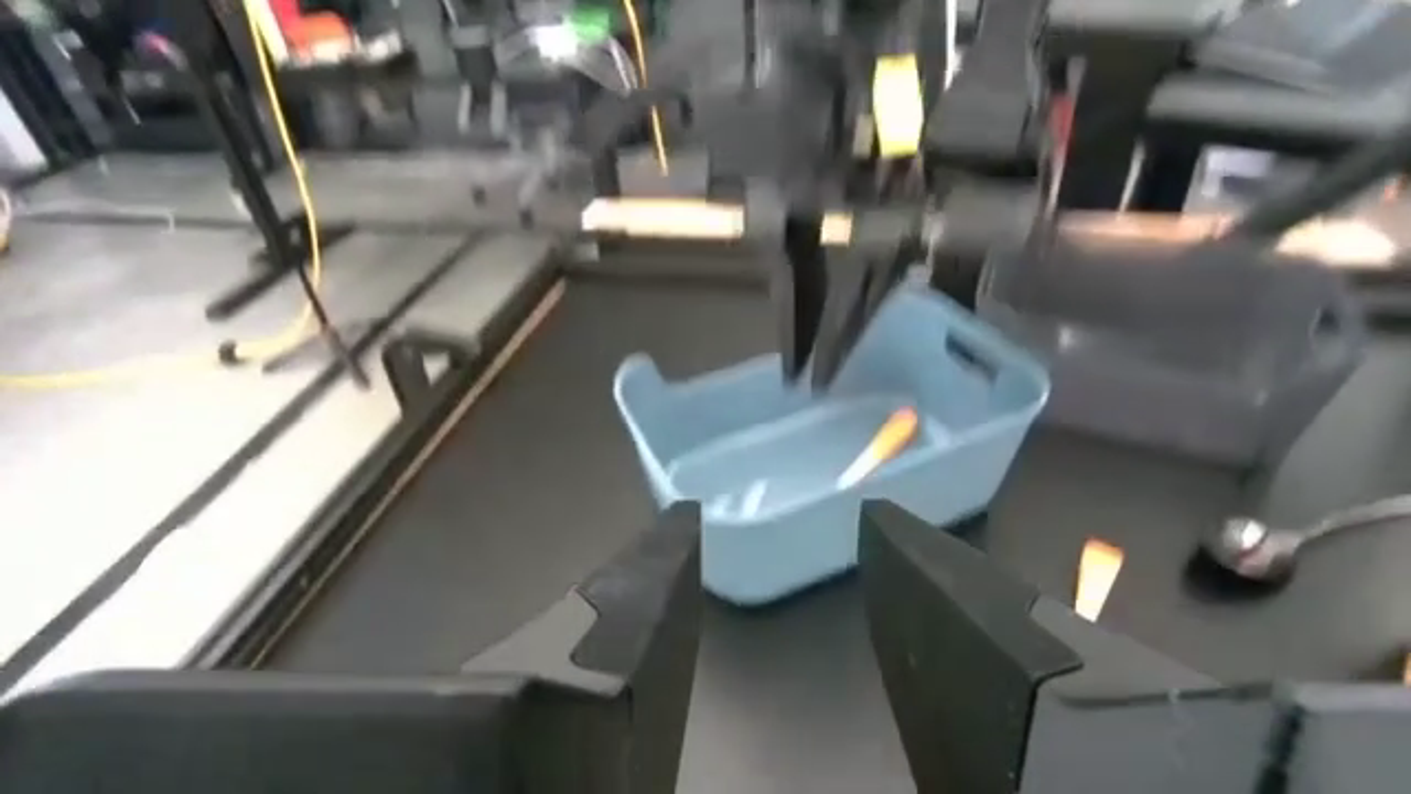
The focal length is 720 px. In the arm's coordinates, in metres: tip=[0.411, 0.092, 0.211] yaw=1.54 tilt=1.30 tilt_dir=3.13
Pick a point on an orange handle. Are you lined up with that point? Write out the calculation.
Orange handle: pixel (876, 442)
Where the gripper would land, going straight down: below the image
Offset right in the image ≈ 0.077 m
Offset up in the image ≈ 0.272 m
Image right, in the arm's axes = (cos(yaw), sin(yaw)) = (cos(1.54), sin(1.54)) = (0.031, 1.000)
Image up, in the arm's axes = (-sin(yaw), cos(yaw)) = (-1.000, 0.031)
Move = offset right · image right + offset up · image up = 0.077 · (0.031, 1.000) + 0.272 · (-1.000, 0.031) = (-0.270, 0.085) m
Target = tip + move = (0.411, 0.092) + (-0.270, 0.085) = (0.141, 0.177) m
Distance to move = √((-0.270)² + 0.085²) = 0.283 m
Lined up (within 0.02 m)? 0.283 ≥ 0.02, so no
